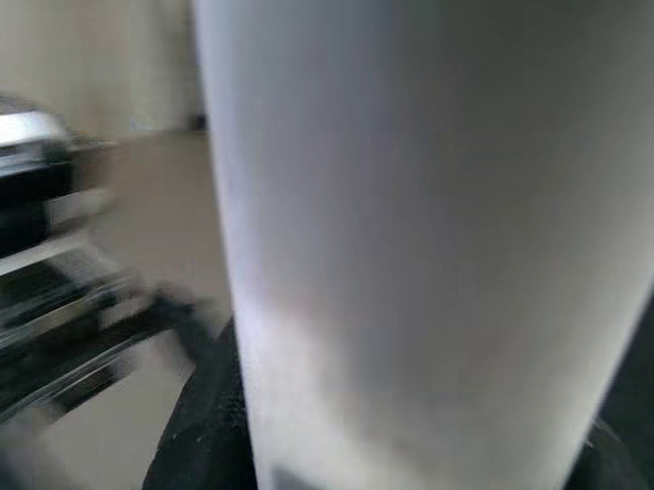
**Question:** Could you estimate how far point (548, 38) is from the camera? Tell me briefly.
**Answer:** 38 mm.

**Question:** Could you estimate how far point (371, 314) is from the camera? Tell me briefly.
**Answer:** 52 mm.

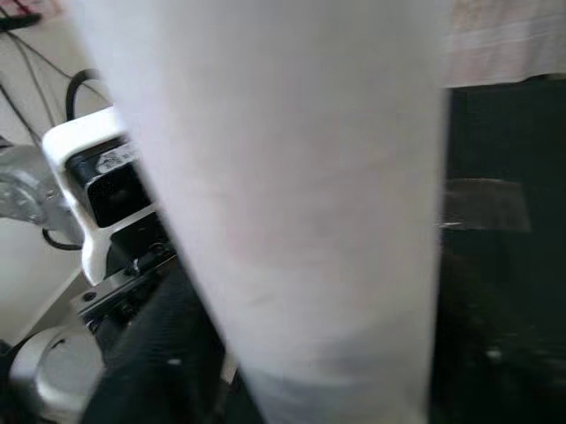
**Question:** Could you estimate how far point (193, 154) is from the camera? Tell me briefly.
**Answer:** 52 mm.

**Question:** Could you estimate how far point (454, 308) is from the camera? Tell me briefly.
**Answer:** 62 mm.

